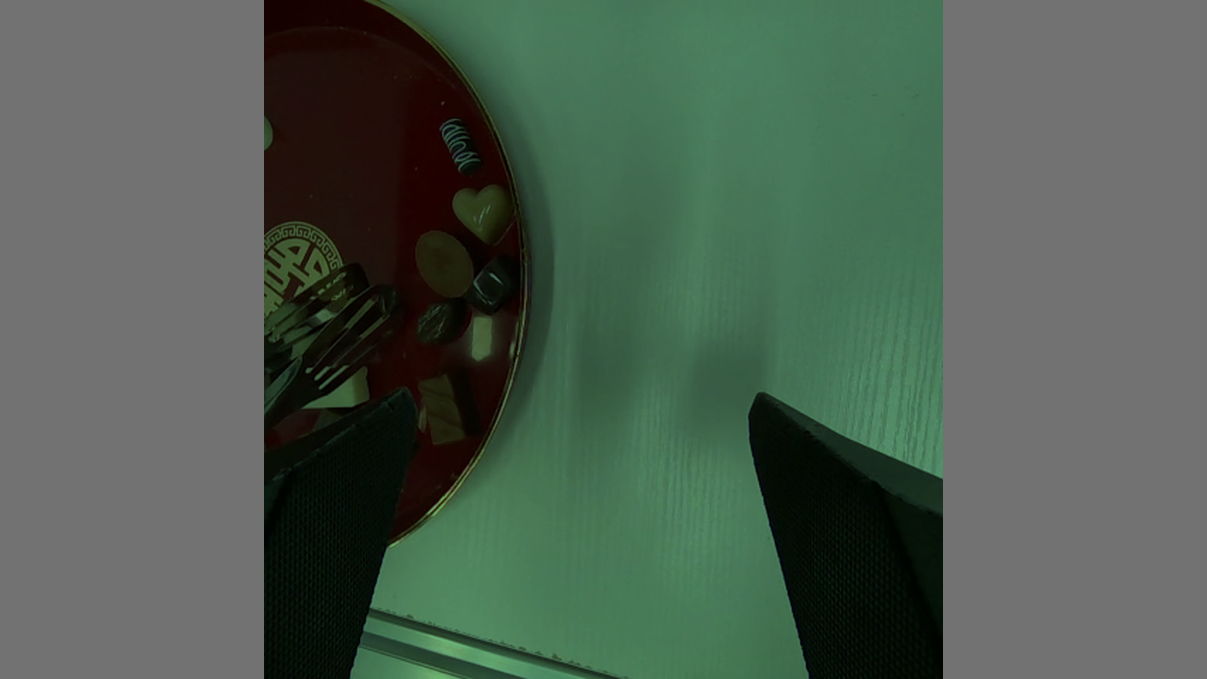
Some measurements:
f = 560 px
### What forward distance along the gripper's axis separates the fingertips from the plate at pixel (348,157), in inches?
7.1 inches

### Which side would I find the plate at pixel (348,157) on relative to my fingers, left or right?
Left

